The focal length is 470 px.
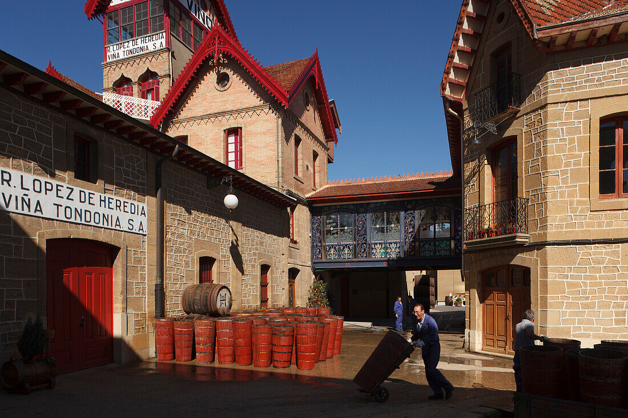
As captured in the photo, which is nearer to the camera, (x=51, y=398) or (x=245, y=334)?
(x=51, y=398)

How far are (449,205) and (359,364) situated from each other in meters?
9.93

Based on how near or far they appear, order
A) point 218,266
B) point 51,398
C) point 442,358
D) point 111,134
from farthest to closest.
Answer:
point 218,266
point 442,358
point 111,134
point 51,398

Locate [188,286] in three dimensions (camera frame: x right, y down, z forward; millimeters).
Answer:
(-3200, 1966, 11953)

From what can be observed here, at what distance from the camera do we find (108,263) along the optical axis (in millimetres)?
9680

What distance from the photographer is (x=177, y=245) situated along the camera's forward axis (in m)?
11.7

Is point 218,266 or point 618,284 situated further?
point 218,266

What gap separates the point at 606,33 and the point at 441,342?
9.46 meters

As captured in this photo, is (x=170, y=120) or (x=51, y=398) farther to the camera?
(x=170, y=120)

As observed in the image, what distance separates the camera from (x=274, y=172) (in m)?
18.5

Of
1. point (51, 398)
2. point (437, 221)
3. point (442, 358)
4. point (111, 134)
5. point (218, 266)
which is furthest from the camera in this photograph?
point (437, 221)

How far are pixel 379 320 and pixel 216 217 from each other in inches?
560

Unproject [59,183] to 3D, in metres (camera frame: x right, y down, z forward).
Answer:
(-4.50, -0.45, 8.32)

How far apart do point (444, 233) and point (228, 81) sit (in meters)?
10.8

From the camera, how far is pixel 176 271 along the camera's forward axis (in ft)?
37.9

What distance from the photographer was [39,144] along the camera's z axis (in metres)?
8.04

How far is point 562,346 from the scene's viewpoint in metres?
6.92

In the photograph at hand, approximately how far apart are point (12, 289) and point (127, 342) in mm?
3000

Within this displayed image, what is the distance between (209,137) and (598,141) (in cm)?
1425

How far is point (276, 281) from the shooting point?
17969 mm

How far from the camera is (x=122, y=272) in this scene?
9773mm

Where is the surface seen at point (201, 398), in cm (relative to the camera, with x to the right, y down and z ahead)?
(-171, 287, 711)

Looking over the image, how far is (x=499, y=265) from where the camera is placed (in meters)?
12.0
